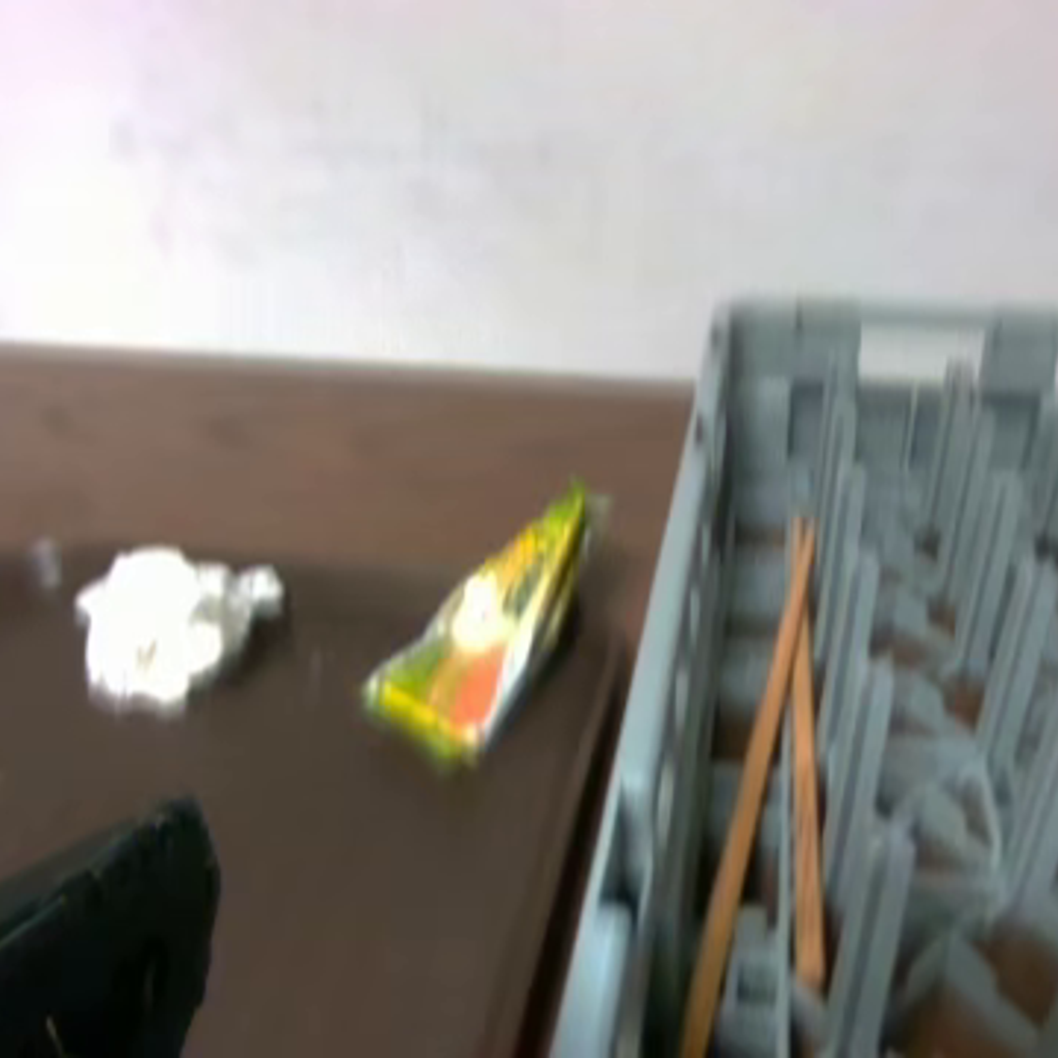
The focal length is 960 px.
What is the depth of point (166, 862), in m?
0.087
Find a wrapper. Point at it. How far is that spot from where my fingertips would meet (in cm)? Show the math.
Where the fingertips would meet: at (662, 875), depth ≈ 9.5 cm
Wrapper: at (442, 692), depth ≈ 34.8 cm
Ahead = object depth - fingertip depth = 34.8 - 9.5 = 25.3 cm
Right of the fingertips ≈ -8.1 cm
Down from the fingertips ≈ 2.6 cm
Distance = √(ahead² + right² + down²) = √(25.3² + (-8.1)² + 2.6²) = 26.7 cm
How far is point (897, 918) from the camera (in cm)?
20.6
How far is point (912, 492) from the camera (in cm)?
46.2
